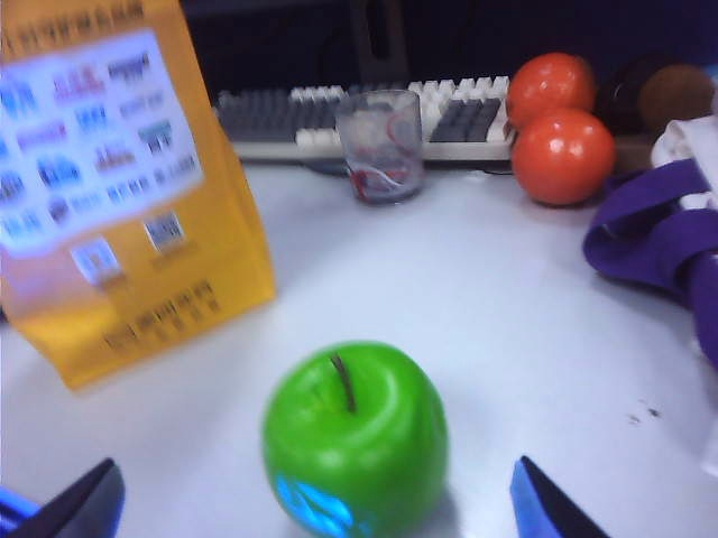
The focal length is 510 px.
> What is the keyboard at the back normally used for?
Typing on a computer
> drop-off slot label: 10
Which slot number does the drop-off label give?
The drop-off label gives slot 10.
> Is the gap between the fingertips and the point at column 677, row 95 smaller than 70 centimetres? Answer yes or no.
Yes
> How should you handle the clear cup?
Gently, keeping it upright
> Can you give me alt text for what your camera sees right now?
A green apple sits on a pale tabletop, with an orange-yellow printed bag, a clear cup, a keyboard and round red items behind it.
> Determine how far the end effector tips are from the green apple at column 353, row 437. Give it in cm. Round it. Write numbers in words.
Nine centimetres
